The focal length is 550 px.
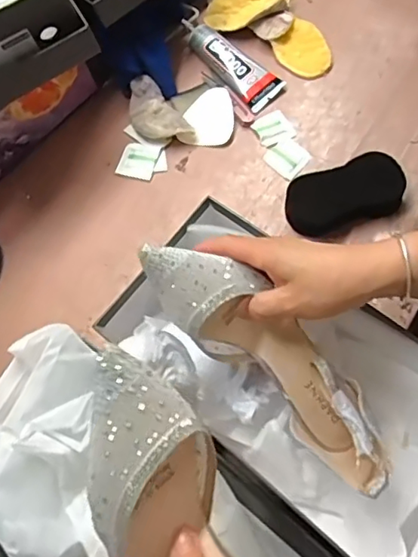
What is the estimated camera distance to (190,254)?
1.450ft

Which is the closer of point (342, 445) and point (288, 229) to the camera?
point (342, 445)

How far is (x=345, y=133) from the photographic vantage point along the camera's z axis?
0.63m

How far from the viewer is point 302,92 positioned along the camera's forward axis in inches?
25.91

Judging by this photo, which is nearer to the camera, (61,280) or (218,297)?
(218,297)

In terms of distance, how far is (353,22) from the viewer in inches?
26.76

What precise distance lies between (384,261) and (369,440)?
131 mm

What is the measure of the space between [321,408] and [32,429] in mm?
234

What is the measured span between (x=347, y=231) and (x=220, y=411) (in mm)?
226

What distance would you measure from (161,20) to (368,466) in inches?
20.96

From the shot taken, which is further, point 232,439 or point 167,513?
point 232,439

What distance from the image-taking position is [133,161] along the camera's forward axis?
0.64m

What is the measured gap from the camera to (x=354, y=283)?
0.41 metres

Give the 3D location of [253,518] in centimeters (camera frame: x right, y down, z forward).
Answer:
(3.8, 18.5, 51.3)

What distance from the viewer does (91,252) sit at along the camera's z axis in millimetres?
634

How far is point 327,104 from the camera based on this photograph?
0.65 meters

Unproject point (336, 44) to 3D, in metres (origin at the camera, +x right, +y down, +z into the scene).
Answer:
(0.170, -0.309, 0.668)

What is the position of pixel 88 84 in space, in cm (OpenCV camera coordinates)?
(-15.2, -24.5, 66.0)

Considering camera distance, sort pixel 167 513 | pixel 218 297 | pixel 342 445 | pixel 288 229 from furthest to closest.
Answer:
pixel 288 229
pixel 342 445
pixel 218 297
pixel 167 513

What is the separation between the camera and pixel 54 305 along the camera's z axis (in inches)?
24.33

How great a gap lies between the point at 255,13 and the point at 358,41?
5.70 inches

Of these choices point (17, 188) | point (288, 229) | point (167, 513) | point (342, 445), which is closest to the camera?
point (167, 513)

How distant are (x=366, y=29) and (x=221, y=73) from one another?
0.701ft
